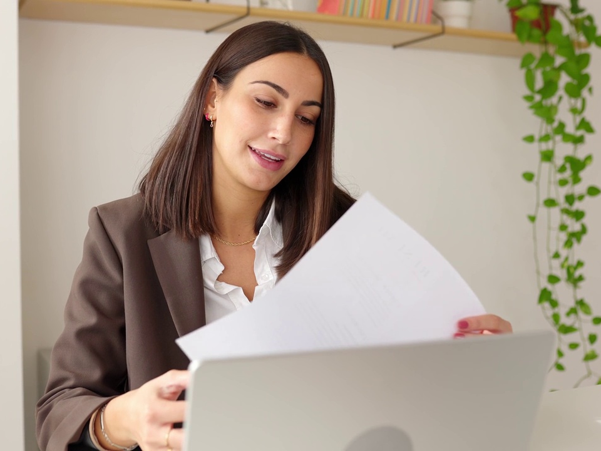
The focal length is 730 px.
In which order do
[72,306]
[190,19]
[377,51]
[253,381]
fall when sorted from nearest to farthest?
[253,381] < [72,306] < [190,19] < [377,51]

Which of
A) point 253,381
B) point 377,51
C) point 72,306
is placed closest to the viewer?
point 253,381

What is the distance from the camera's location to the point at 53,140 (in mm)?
2497

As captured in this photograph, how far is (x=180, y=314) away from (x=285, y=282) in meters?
0.53

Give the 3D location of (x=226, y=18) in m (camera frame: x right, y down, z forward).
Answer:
(-0.26, -0.71, 2.50)

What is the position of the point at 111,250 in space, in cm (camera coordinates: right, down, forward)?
(-35, 5, 134)

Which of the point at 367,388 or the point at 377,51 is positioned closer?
the point at 367,388

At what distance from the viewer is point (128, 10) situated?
2.36 metres

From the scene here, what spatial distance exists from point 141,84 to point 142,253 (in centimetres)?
140

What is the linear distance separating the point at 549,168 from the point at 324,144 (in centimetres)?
209

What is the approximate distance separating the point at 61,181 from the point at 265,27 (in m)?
1.34

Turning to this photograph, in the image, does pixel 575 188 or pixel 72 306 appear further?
pixel 575 188

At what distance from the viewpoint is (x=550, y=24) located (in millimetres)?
2971

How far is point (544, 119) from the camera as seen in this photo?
3.26m

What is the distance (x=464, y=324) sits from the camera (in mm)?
960

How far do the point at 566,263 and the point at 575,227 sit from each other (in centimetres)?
20

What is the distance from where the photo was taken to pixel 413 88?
122 inches

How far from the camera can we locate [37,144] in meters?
2.47

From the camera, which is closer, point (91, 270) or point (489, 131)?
point (91, 270)

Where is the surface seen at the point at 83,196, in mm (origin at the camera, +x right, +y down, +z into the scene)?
(-769, -101, 2566)

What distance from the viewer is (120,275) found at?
1.32 m

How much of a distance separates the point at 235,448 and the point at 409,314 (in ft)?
1.20

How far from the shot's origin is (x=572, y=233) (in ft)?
10.3
